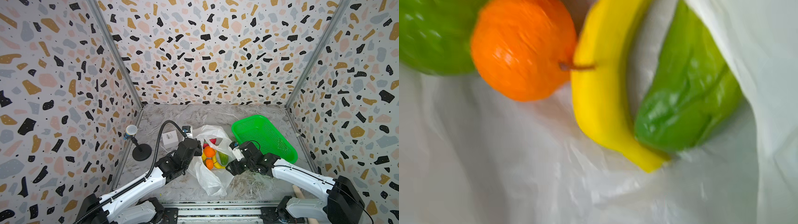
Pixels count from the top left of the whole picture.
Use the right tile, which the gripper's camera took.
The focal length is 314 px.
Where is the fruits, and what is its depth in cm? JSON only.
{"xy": [524, 44], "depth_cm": 15.3}
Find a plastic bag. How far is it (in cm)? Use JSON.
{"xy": [577, 221], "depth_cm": 18.4}
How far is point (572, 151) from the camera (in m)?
0.19
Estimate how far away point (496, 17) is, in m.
0.15
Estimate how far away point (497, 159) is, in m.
0.21
